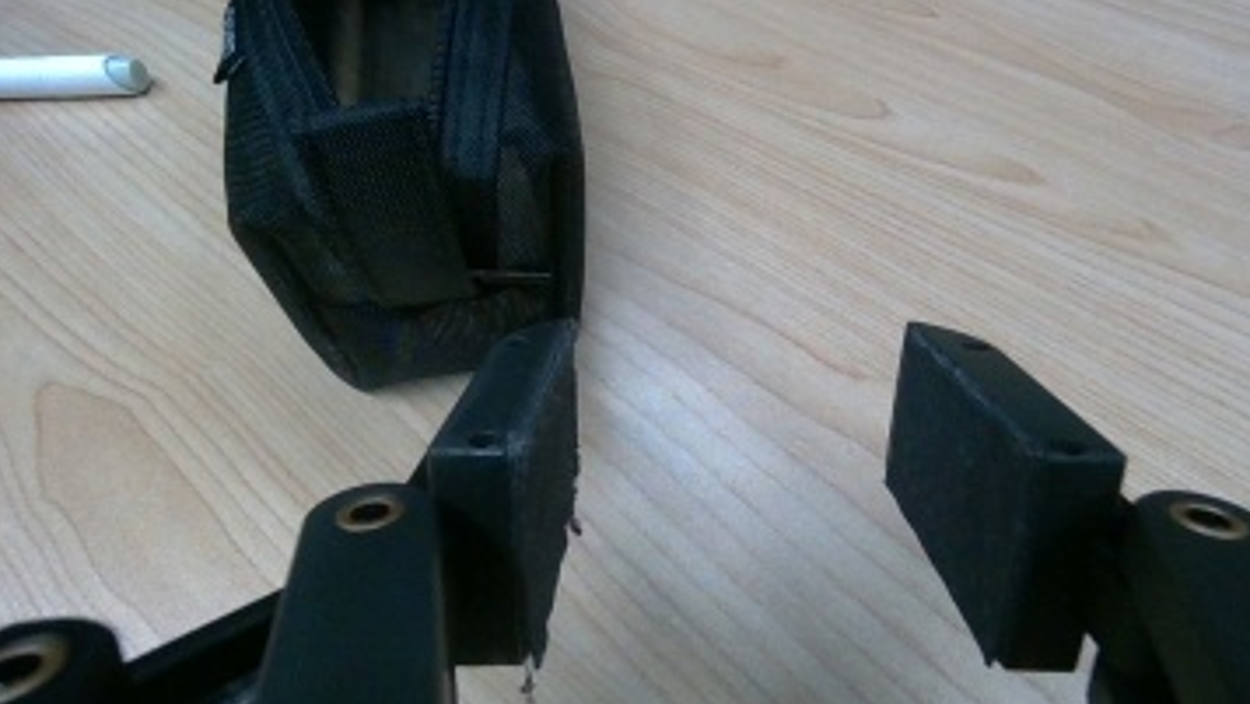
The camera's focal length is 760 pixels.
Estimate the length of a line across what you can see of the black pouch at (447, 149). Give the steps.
Actual size ≈ 6.4 cm
Opposite edges: (224, 164), (580, 141)
Size in pixels = √((580 − 224)² + (164 − 141)²) = 357 px
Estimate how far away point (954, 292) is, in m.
0.20
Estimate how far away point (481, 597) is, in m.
0.07
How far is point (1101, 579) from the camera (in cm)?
7.1
